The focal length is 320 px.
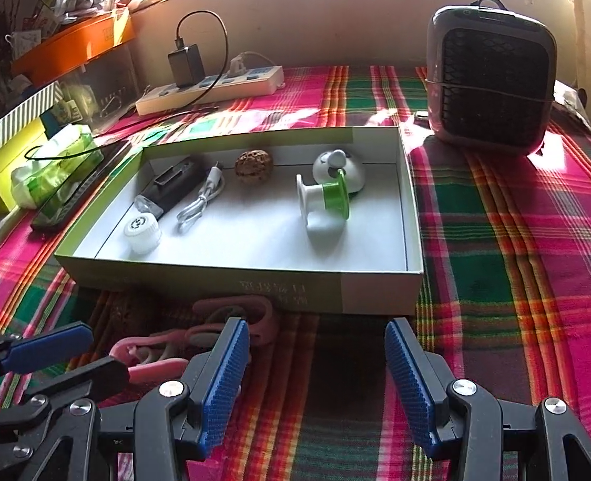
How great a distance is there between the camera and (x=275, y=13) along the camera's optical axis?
481mm

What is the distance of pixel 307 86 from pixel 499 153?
294 mm

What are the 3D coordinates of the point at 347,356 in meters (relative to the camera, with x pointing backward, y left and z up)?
(-0.151, -0.025, -0.057)

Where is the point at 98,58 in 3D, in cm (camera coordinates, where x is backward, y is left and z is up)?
(-45.6, 37.8, 34.2)

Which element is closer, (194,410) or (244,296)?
(194,410)

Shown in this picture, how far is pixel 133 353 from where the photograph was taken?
15.1 centimetres

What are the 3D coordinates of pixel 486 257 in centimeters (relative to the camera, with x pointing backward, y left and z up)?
(-17.5, -11.8, -1.0)

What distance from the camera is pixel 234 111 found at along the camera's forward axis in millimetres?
389

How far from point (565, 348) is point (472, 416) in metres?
0.121

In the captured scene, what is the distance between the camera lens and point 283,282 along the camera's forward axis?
153 mm

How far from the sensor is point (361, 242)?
20.0 centimetres

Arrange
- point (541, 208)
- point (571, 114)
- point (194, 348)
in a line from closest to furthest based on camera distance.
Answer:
point (194, 348), point (541, 208), point (571, 114)

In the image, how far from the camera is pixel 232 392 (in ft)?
0.311

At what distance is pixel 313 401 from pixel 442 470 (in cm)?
6.8

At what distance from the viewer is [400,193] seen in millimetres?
223

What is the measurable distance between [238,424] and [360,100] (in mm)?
369

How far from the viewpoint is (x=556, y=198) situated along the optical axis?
201 mm

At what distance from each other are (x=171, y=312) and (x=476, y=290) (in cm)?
17.9

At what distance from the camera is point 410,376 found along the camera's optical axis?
8.3 cm

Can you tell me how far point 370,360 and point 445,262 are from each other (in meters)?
0.078

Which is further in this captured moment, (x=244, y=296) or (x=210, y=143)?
(x=210, y=143)

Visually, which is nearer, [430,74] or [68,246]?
[68,246]

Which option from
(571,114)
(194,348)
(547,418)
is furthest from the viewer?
(571,114)
